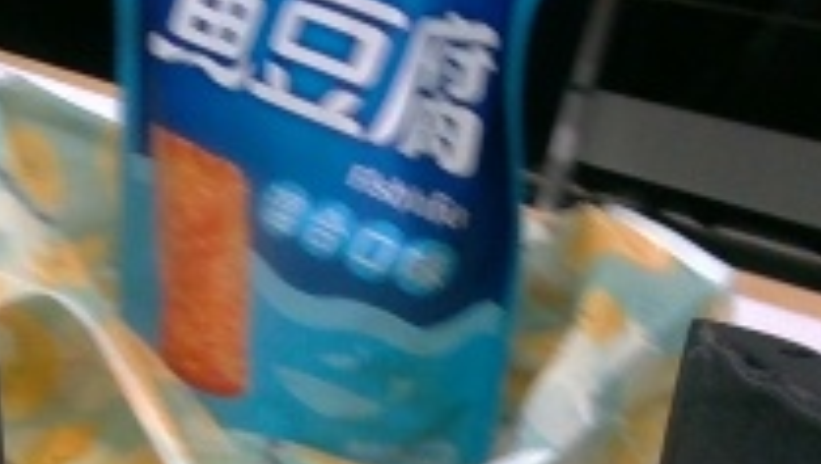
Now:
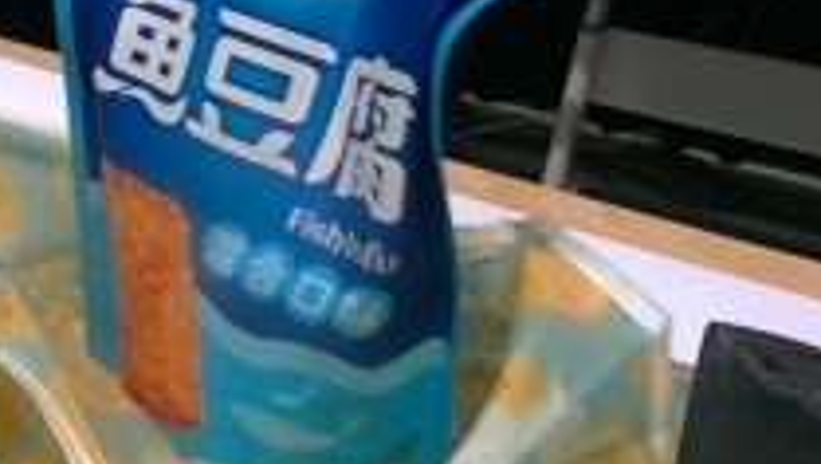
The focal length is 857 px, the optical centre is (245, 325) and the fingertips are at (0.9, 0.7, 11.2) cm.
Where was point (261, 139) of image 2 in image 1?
[326, 100]
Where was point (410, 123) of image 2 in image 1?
[489, 74]
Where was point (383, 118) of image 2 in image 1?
[456, 71]
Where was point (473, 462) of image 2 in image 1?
[560, 380]
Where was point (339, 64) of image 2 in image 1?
[406, 27]
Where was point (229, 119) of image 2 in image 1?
[295, 80]
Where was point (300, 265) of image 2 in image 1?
[362, 221]
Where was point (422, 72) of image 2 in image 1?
[500, 23]
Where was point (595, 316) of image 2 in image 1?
[659, 267]
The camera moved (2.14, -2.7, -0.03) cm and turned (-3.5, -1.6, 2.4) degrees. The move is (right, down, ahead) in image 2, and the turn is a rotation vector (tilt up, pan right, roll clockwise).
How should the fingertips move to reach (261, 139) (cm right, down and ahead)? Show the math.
Match in image 1: (326, 100)
Lens distortion: small
Without the rotation = (326, 100) rotated by (3.5, 1.6, -2.4) degrees = (341, 39)
Parallax in y = 39 − 139 = -100 px
Pixels from centre = 39 − 325 = -286 px
Depth = (focal length × move down − pixels from centre × move ahead) ÷ parallax = (857 × (-2.7) − (-286) × (-0.03)) ÷ (-100) = (-2313.9 − 8.58) ÷ (-100) = -2322.48 ÷ (-100) = 23.2 cm
Right of the camera = (x − centre x) × depth ÷ focal length = (261 − 245) × 23.2 ÷ 857 = 0.4 cm
Down from the camera = (y − centre y) × depth ÷ focal length = (139 − 325) × 23.2 ÷ 857 = -5.0 cm
Offset = (right, down, depth) − fingertips = (0.4, -5.0, 23.2) − (0.9, 0.7, 11.2) = (-0.5, -5.7, 12.0) cm
Would the fingertips close on that exact spot? no
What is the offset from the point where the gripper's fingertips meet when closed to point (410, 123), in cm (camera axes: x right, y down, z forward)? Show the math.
Match in image 1: (489, 74)
Lens distortion: small
Without the rotation = (489, 74) rotated by (3.5, 1.6, -2.4) degrees = (508, 3)
Parallax in y = 3 − 123 = -120 px
Pixels from centre = 3 − 325 = -322 px
Depth = (focal length × move down − pixels from centre × move ahead) ÷ parallax = (857 × (-2.7) − (-322) × (-0.03)) ÷ (-120) = (-2313.9 − 9.66) ÷ (-120) = -2323.56 ÷ (-120) = 19.4 cm
Right of the camera = (x − centre x) × depth ÷ focal length = (410 − 245) × 19.4 ÷ 857 = 3.7 cm
Down from the camera = (y − centre y) × depth ÷ focal length = (123 − 325) × 19.4 ÷ 857 = -4.6 cm
Offset = (right, down, depth) − fingertips = (3.7, -4.6, 19.4) − (0.9, 0.7, 11.2) = (2.8, -5.3, 8.2) cm
Would the fingertips close on that exact spot? no
